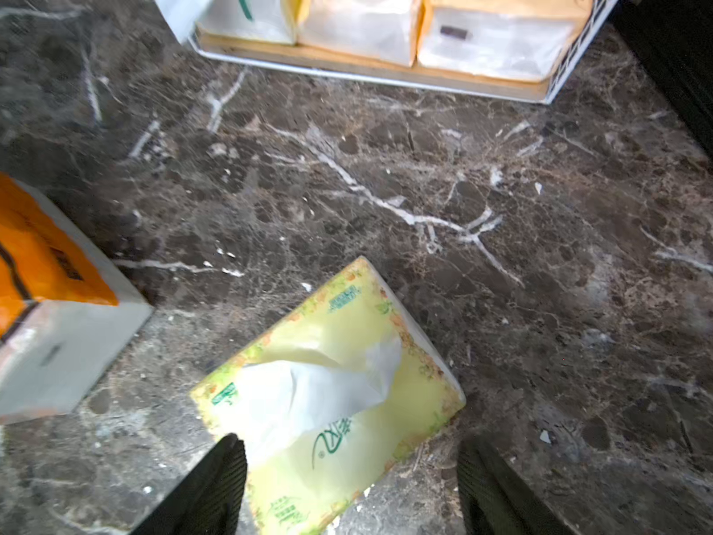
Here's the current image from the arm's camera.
(1) State the distance between the gripper fingertips and the pale yellow-green pack @ column 302, row 487.
(A) 0.067 m (B) 0.022 m (C) 0.038 m (D) 0.013 m
Solution: A
